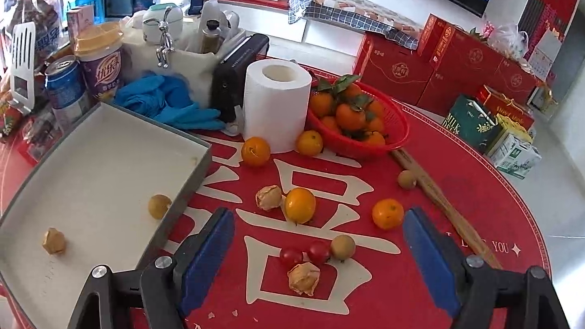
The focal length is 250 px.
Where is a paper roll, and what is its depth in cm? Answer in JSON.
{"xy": [278, 86], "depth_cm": 26.5}
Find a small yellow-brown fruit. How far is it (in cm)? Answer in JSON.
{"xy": [158, 203], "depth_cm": 20.3}
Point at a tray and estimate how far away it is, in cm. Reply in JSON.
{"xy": [111, 229], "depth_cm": 18.0}
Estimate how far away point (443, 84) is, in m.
1.351
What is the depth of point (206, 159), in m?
0.256
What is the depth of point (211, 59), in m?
0.287
